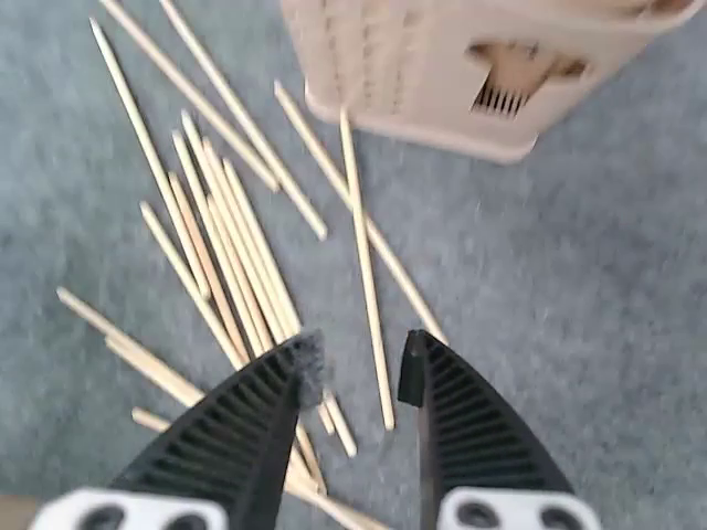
the spot at pixel (644, 31) distance from viewpoint: 15.2 cm
depth at the spot at pixel (572, 117): 30.5 cm
closer: the spot at pixel (421, 92) or the spot at pixel (675, 305): the spot at pixel (421, 92)
d(the spot at pixel (399, 22), the spot at pixel (421, 92)): 5.9 cm
the spot at pixel (399, 22) distance from viewpoint: 17.9 cm
the spot at pixel (380, 357) distance from lens: 29.0 cm
distance from the spot at pixel (644, 31) to the spot at pixel (162, 335): 27.5 cm
the spot at pixel (162, 335) observed depth: 29.7 cm
